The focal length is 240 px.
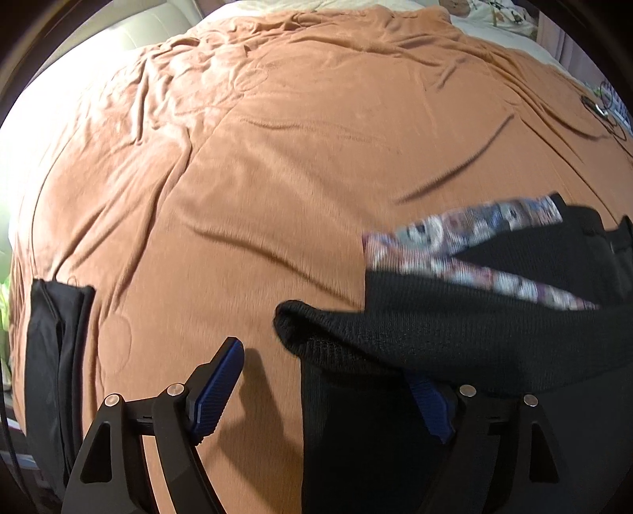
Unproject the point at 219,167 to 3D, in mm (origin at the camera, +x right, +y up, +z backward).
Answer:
(-89, 94, -192)

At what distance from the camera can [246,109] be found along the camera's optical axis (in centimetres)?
23.3

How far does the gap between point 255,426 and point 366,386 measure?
0.061 metres

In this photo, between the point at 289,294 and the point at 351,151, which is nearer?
the point at 289,294

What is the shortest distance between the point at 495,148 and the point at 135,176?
403 millimetres

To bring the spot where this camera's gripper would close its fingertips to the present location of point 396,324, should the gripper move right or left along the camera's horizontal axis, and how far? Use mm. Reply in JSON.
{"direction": "right", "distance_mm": 31}

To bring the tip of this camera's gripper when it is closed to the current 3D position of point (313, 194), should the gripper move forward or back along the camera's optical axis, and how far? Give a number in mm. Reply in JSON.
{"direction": "forward", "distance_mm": 30}

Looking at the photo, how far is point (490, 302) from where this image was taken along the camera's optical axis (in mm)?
96

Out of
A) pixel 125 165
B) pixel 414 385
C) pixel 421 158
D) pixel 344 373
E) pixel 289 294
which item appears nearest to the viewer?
pixel 414 385

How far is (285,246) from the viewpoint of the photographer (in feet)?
0.478

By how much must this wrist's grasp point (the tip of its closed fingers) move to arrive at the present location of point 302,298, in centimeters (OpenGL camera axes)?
(-0.9, 2.0, -0.2)

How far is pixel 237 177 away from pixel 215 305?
0.348 feet

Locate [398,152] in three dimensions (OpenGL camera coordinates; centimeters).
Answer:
(6.4, 9.5, -17.0)

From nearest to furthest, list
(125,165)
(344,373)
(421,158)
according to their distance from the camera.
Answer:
(344,373), (421,158), (125,165)

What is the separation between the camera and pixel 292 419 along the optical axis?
0.346 ft

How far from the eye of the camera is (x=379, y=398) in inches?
4.07

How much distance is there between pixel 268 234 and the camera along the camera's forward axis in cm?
15.1

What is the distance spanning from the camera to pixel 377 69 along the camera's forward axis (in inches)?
8.82

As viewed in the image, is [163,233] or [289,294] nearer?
[289,294]

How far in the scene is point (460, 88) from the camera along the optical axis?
0.200 meters

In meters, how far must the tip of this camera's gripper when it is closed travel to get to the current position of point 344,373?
0.029

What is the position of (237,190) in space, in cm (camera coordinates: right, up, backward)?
(-6.3, 6.3, -17.4)

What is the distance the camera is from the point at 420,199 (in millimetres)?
151

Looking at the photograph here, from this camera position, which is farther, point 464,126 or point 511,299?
point 464,126

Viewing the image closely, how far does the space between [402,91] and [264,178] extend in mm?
188

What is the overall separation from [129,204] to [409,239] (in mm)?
273

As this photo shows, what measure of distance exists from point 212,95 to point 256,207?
10.63 inches
